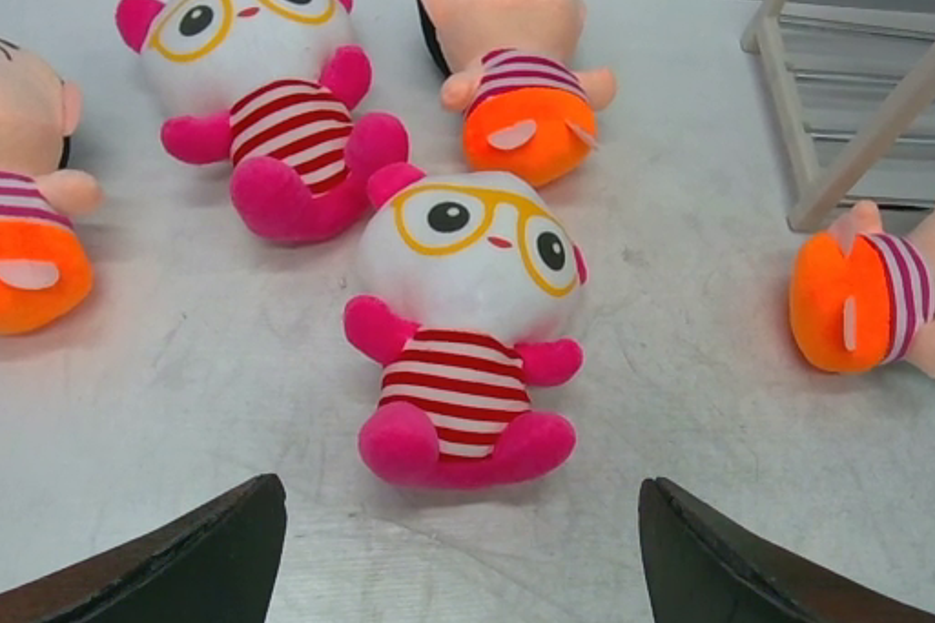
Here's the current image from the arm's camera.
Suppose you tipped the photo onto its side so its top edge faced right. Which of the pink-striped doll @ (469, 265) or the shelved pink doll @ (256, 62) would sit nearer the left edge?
the pink-striped doll
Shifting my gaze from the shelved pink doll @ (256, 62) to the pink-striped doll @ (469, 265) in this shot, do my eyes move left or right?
right
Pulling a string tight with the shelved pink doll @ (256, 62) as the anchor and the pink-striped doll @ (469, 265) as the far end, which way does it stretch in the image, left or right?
right
